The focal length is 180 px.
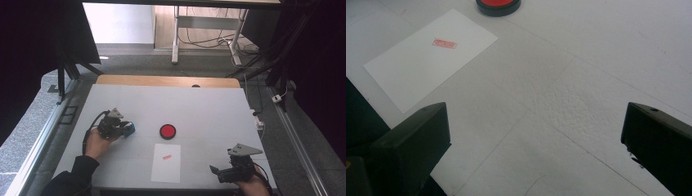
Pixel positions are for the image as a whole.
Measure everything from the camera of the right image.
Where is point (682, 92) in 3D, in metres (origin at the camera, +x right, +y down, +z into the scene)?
(0.174, -0.005, 0.187)

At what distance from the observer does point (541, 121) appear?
0.180 meters

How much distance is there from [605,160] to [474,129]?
0.415ft

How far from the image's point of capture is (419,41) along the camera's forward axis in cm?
24.6

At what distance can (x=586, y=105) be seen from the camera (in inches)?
7.33

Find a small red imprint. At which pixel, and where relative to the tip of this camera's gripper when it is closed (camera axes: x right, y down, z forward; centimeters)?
(444, 43), offset (-11.0, -8.0, 12.9)

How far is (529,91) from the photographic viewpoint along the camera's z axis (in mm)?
198

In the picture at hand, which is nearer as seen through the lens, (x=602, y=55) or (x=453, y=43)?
(x=602, y=55)

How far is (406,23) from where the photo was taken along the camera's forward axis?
0.265 metres

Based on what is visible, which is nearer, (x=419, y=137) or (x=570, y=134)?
(x=419, y=137)

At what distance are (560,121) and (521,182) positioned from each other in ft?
0.225

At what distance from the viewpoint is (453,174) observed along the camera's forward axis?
16.0 centimetres

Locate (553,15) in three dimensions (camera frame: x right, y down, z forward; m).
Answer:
(0.051, -0.119, 0.257)

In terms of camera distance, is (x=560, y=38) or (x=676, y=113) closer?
(x=676, y=113)

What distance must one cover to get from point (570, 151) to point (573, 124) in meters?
0.027

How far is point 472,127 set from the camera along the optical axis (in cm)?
18.2

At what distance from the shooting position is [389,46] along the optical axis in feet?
0.802

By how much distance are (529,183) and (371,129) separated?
0.573ft
